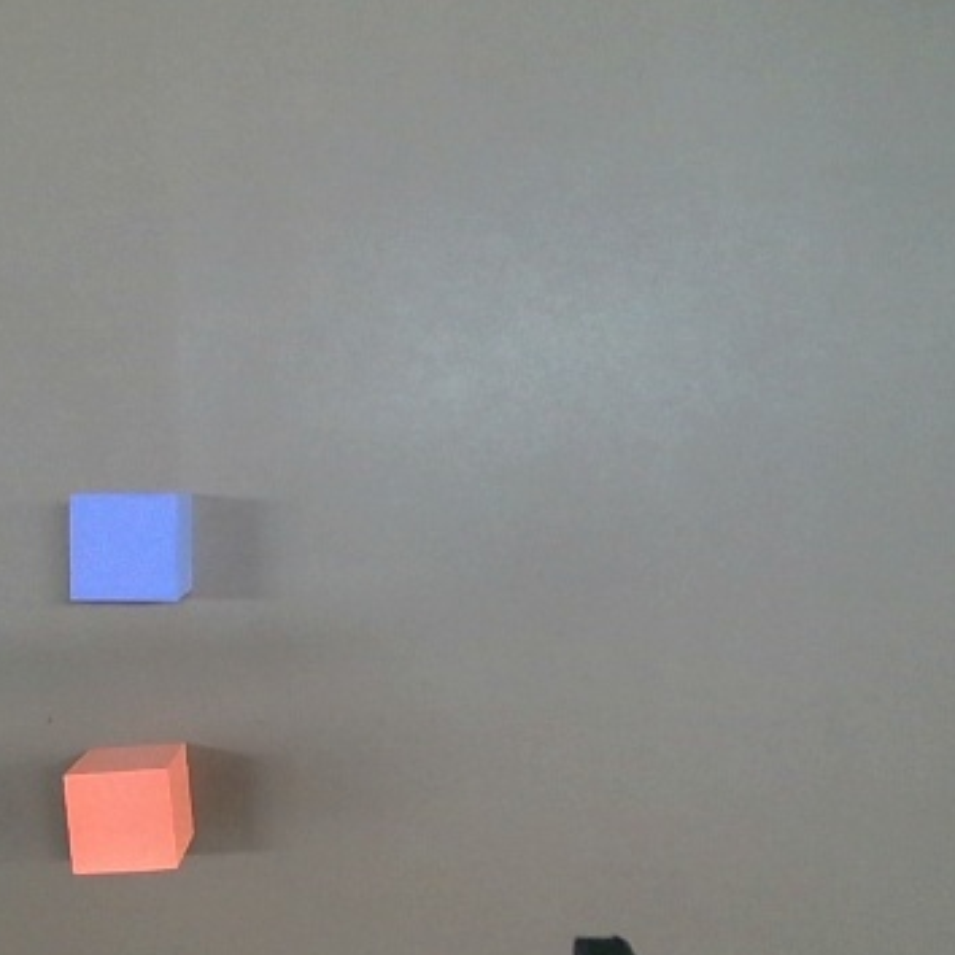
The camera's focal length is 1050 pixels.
If this photo were flipped upside down, would the orange block at 128,791 appear above the blue block at 128,535? yes
Measuring in pixels up from the bottom edge of the photo, is the orange block at 128,791 at a greater height than the blue block at 128,535? no
